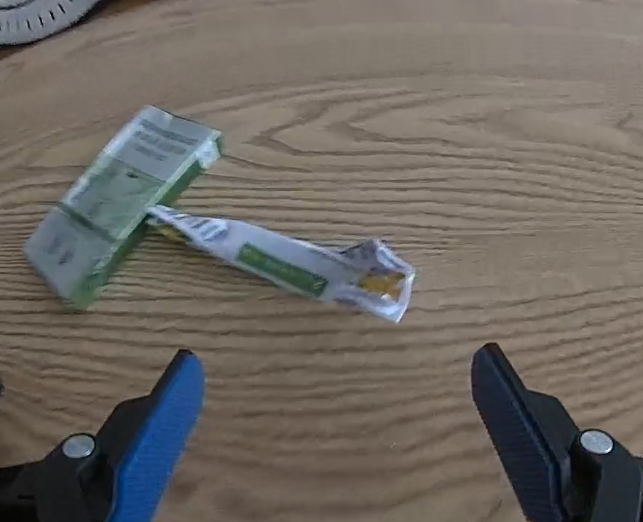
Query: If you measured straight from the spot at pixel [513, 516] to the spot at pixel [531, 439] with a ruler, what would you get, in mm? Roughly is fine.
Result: Looks like 61 mm.
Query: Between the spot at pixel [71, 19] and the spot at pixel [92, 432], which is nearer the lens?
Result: The spot at pixel [92, 432] is the nearer one.
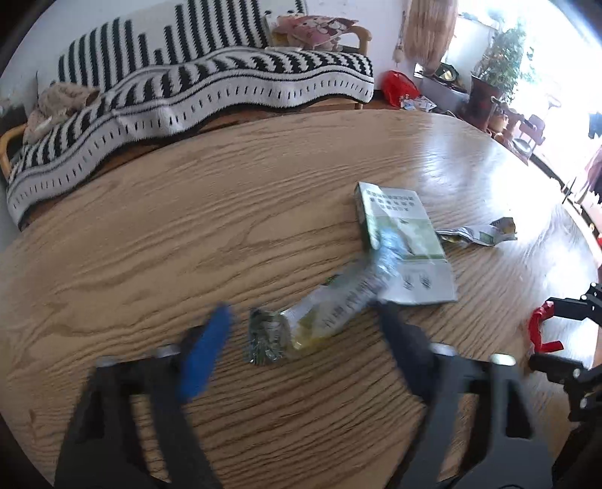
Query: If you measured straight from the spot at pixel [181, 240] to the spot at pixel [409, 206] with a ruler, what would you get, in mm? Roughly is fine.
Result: Looks like 179 mm.
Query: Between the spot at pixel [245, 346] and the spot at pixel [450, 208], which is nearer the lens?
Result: The spot at pixel [245, 346] is the nearer one.
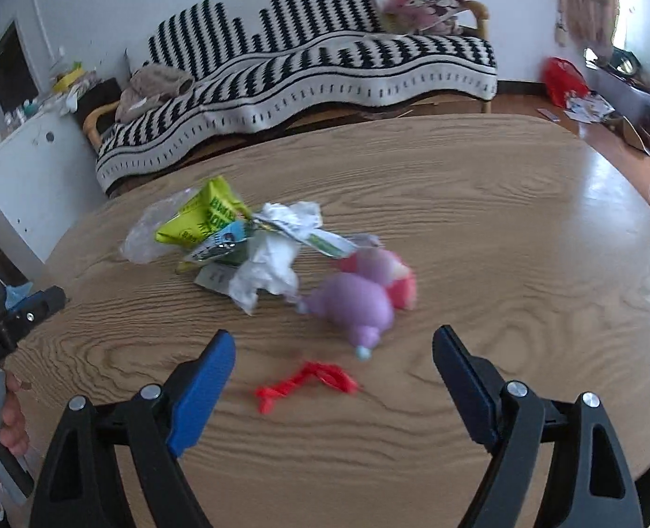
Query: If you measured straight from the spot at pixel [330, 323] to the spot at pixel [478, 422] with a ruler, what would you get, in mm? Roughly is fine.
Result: Looks like 161 mm.
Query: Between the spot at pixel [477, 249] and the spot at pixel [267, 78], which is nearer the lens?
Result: The spot at pixel [477, 249] is the nearer one.
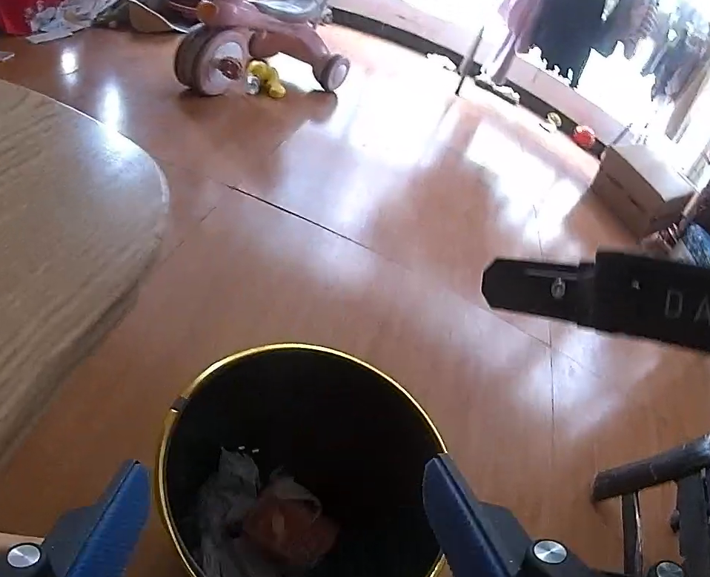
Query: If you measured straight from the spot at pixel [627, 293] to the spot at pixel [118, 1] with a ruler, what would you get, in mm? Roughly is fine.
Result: Looks like 2510 mm.
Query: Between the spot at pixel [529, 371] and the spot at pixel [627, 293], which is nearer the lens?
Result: The spot at pixel [627, 293] is the nearer one.
